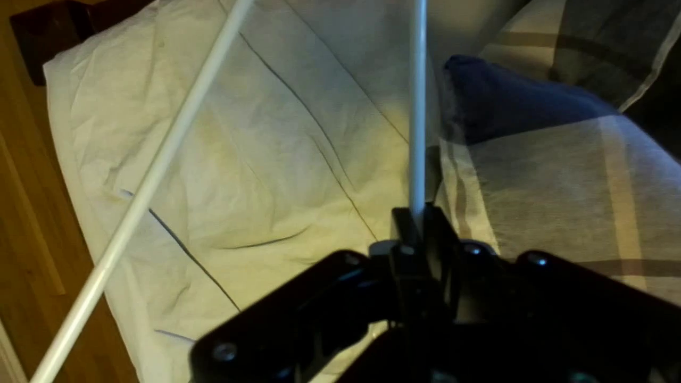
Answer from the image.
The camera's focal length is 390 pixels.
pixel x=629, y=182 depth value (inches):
7.3
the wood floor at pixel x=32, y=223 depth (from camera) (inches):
47.8
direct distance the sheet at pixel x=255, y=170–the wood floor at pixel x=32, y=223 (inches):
48.7
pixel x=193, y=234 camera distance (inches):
15.1
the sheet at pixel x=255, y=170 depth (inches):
14.1
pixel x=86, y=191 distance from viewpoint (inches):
15.3
